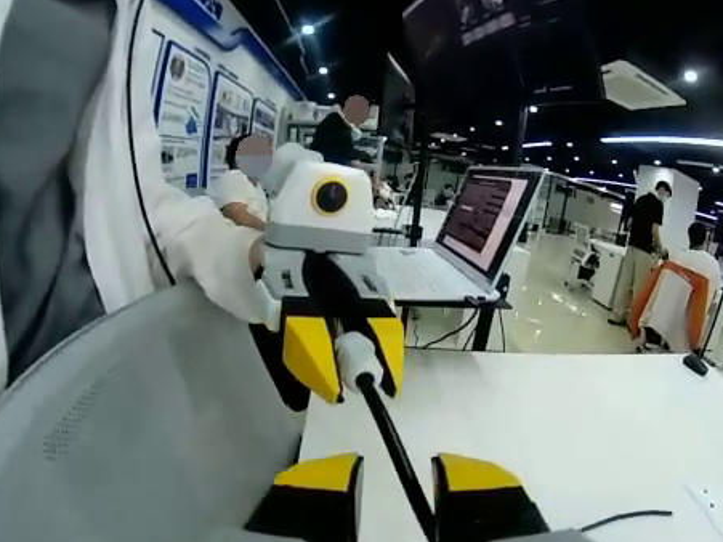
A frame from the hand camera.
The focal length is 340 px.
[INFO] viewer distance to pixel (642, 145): 377 cm.
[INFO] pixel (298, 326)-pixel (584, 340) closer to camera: Pixel (298, 326).
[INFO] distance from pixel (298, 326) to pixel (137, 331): 17 cm.
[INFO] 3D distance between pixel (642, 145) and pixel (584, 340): 395 cm.
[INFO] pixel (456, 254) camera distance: 74 cm.
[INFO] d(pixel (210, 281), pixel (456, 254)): 57 cm.
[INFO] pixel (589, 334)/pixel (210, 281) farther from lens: Pixel (589, 334).
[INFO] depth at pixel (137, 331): 23 cm.
